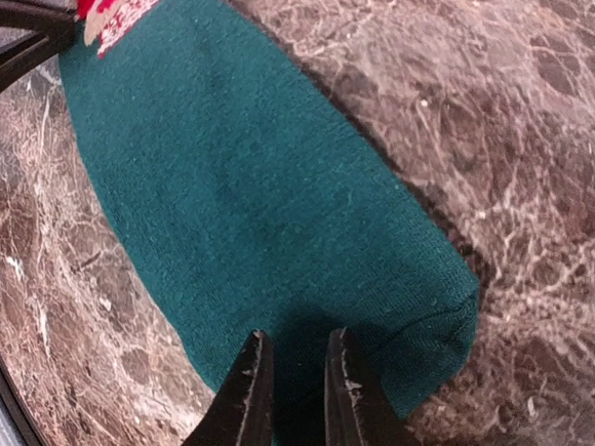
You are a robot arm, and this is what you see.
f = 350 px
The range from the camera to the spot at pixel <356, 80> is 9cm.
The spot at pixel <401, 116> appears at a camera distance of 9cm.
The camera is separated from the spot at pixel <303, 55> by 10cm.
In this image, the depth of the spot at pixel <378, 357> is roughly 9cm.
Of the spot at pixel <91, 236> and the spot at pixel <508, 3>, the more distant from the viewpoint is the spot at pixel <91, 236>.
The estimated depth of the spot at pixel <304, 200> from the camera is 10cm.
